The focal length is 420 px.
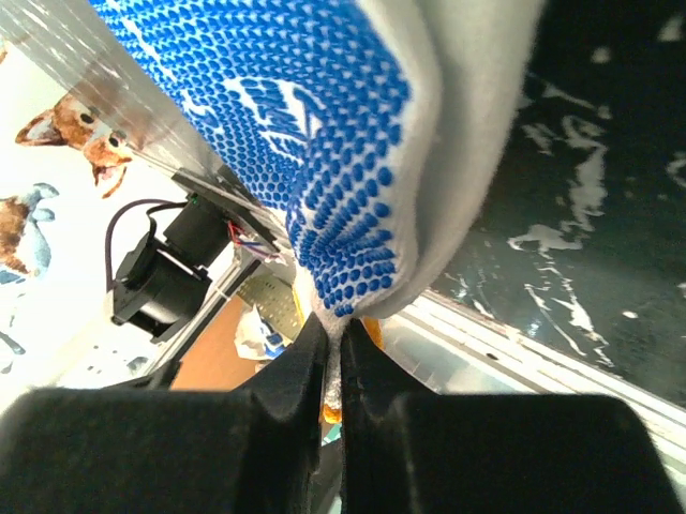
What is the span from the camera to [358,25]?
0.070 metres

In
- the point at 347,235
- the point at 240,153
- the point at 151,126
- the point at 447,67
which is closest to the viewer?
the point at 447,67

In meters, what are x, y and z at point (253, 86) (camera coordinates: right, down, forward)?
(-0.023, -0.044, 0.105)

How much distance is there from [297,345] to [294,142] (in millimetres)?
55

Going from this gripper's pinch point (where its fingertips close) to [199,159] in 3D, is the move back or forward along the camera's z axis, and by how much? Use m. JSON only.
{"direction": "forward", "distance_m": 0.177}

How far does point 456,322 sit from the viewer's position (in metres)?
0.235

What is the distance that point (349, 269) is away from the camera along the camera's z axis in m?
0.117

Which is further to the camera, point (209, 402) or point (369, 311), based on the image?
point (369, 311)

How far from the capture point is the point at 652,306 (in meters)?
0.095

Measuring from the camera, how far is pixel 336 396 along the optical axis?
0.121 m

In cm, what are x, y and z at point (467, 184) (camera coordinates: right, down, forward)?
(2.6, -1.6, 8.9)

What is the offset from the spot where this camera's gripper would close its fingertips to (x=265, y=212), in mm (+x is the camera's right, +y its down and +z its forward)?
(-61, -59, 190)

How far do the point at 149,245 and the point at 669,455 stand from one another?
43.4 cm

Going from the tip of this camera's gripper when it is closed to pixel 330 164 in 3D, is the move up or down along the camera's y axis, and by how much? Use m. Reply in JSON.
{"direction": "up", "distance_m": 0.042}

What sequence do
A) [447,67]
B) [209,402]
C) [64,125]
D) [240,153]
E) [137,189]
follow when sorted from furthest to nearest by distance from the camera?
[137,189], [64,125], [240,153], [447,67], [209,402]

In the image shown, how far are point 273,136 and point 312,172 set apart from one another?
0.025 meters

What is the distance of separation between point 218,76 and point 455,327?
0.187m

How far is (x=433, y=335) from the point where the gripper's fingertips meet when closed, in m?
0.155

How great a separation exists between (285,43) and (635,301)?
0.097 m

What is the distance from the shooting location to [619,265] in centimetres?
9.0

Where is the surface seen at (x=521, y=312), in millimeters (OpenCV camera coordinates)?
(65, 18, 152)

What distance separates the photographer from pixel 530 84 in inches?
2.59

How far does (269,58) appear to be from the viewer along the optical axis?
0.302 feet

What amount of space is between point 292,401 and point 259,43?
7.4 cm

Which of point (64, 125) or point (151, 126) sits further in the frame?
point (64, 125)

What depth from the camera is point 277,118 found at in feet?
0.363

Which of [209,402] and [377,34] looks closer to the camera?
[209,402]
